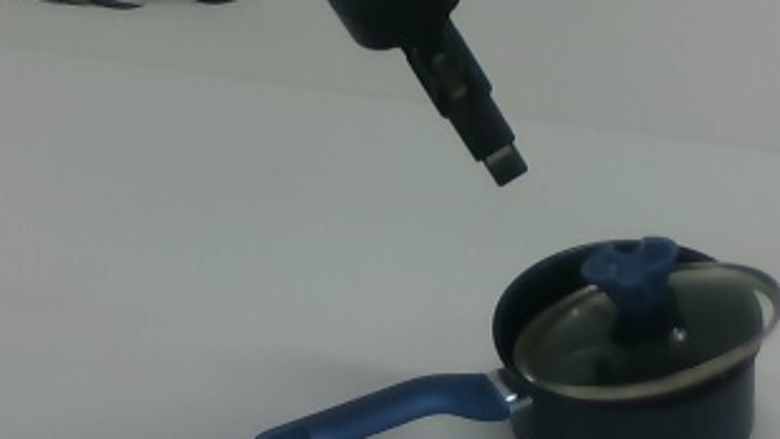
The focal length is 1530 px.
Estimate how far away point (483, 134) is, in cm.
88.6
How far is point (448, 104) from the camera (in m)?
0.848
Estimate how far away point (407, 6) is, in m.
0.840
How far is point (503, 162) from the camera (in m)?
0.911
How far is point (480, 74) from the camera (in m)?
0.888
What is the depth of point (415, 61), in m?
0.886
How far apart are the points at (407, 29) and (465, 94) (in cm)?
4.9
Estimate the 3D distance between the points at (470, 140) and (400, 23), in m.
0.079
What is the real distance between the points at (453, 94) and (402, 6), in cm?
5.6
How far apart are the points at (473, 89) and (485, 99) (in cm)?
1.1
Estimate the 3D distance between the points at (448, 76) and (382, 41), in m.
0.042
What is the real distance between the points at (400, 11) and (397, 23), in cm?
0.8
